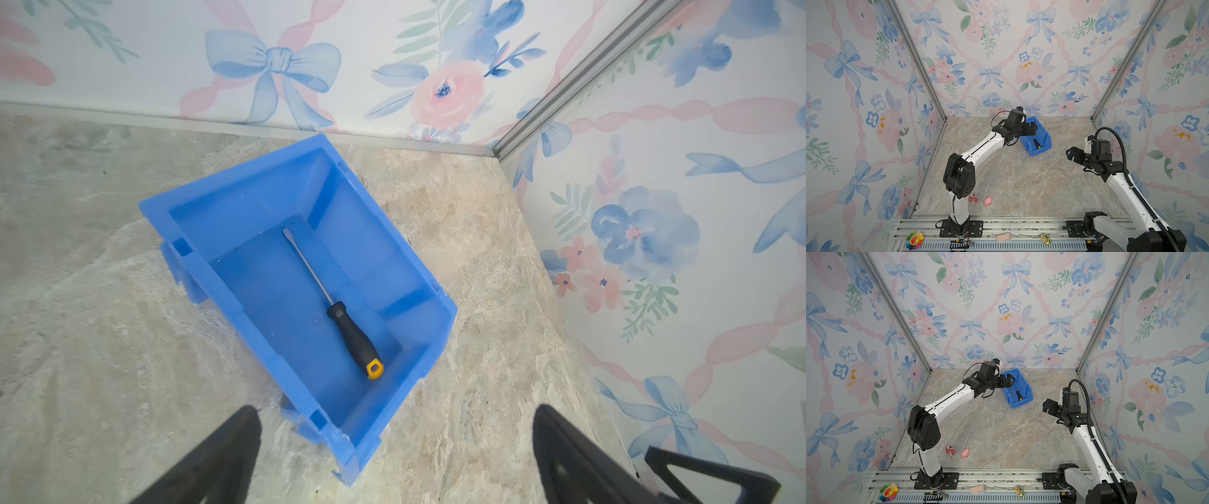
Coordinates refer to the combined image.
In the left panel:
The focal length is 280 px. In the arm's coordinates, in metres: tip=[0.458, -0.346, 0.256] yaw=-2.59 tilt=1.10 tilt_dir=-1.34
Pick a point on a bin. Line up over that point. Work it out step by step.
Bin: pixel (243, 279)
Spot straight below the gripper: (304, 423)
Offset right in the image ≈ -0.055 m
Offset up in the image ≈ 0.115 m
Image right, in the arm's axes = (cos(yaw), sin(yaw)) = (cos(-2.59), sin(-2.59)) = (-0.852, -0.524)
Image up, in the arm's axes = (-sin(yaw), cos(yaw)) = (0.524, -0.852)
Move = offset right * image right + offset up * image up = -0.055 * (-0.852, -0.524) + 0.115 * (0.524, -0.852) = (0.107, -0.069) m
New position = tip + move = (0.458, -0.346) + (0.107, -0.069) = (0.565, -0.415) m
Length of the move = sqrt(0.107^2 + (-0.069)^2) = 0.127 m
Lined up to begin with (within 0.02 m)? 0.127 >= 0.02, so no
